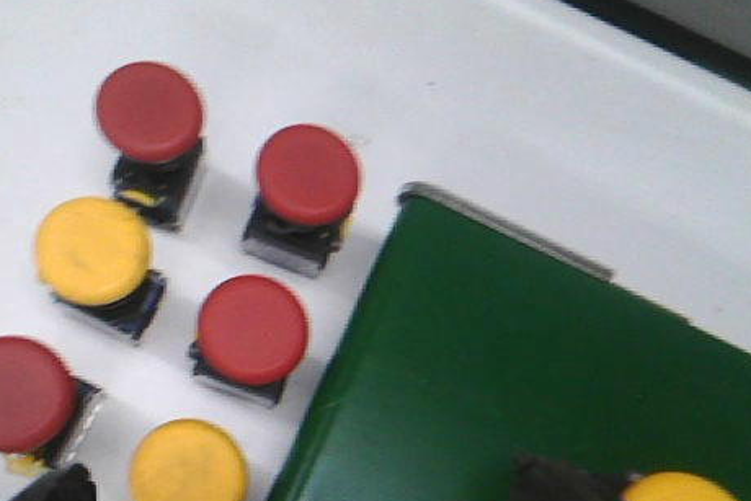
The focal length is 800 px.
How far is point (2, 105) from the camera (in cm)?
35.3
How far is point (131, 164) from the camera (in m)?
0.313
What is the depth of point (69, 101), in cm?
35.7
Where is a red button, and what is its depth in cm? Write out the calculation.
Position in the image: (149, 108)
Opposite edges: (97, 112), (201, 112)
Size in pixels = 201 - 97 = 104 px
Physical size ≈ 3.6 cm
Depth = focal length × physical size / size in pixels = 800 × 3.6 / 104 = 27.7 cm
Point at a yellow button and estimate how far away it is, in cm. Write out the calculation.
Position in the image: (190, 478)
Opposite edges: (131, 478), (247, 478)
Size in pixels = 247 - 131 = 116 px
Physical size ≈ 3.6 cm
Depth = focal length × physical size / size in pixels = 800 × 3.6 / 116 = 24.8 cm
